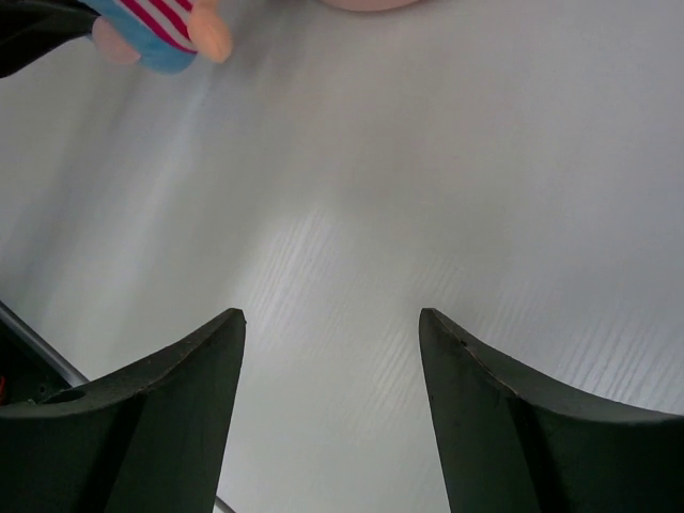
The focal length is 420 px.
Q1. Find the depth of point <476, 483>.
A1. ~3.5 in

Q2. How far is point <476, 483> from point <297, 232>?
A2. ~9.4 in

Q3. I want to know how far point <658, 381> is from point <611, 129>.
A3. ~5.6 in

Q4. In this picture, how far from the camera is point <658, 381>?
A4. ~8.7 in

